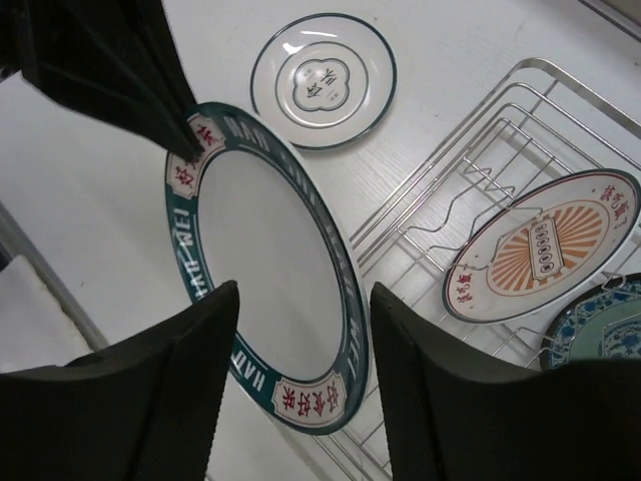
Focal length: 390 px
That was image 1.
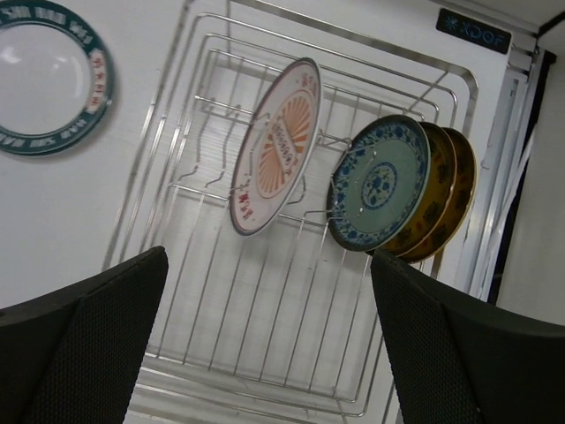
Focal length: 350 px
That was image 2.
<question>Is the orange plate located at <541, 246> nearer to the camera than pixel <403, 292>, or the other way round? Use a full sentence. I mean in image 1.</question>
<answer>Of the orange plate located at <541, 246> and pixel <403, 292>, the one nearer the lens is the orange plate located at <541, 246>.</answer>
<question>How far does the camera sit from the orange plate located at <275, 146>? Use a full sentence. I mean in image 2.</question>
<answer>Looking through the camera, the orange plate located at <275, 146> is about 35.3 cm away.</answer>
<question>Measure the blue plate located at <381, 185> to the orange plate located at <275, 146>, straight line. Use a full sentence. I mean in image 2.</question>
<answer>The distance of the blue plate located at <381, 185> from the orange plate located at <275, 146> is about 12.0 cm.</answer>
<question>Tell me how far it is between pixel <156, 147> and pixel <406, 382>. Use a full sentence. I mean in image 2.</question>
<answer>Pixel <406, 382> lies at a distance from pixel <156, 147> of about 39.6 cm.</answer>
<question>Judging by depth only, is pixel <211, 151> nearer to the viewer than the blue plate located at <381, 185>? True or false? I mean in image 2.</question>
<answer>false</answer>
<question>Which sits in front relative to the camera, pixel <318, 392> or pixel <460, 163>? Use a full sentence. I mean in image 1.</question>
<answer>Of pixel <460, 163> and pixel <318, 392>, the one nearer the lens is pixel <318, 392>.</answer>
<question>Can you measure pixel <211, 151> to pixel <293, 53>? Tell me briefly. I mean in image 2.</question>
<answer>Straight-line distance, pixel <211, 151> to pixel <293, 53>: 16.7 cm.</answer>
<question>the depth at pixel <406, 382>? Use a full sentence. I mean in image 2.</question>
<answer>The estimated depth of pixel <406, 382> from the camera is 10.6 cm.</answer>
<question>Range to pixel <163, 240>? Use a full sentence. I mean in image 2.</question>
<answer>Along the camera's viewing axis, pixel <163, 240> is 41.9 cm out.</answer>
